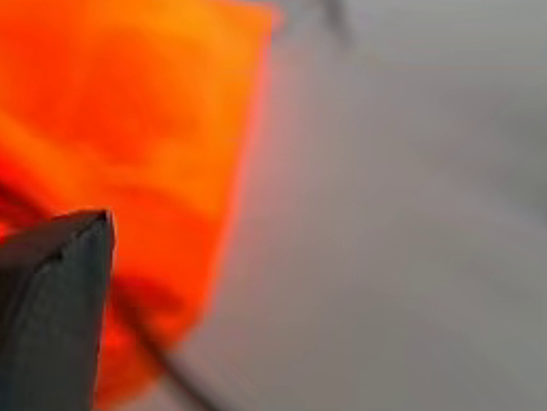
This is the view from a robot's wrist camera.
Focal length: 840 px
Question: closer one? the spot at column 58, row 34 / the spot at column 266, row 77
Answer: For the spot at column 58, row 34 versus the spot at column 266, row 77, closer to the camera is the spot at column 58, row 34.

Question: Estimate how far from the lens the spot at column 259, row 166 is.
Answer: From the viewpoint of this photo, the spot at column 259, row 166 is 257 millimetres away.

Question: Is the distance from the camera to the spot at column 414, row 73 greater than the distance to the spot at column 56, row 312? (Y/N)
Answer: Y

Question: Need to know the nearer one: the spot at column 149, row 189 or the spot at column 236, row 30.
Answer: Looking at the spot at column 149, row 189 and the spot at column 236, row 30, the camera sits closer to the spot at column 149, row 189.

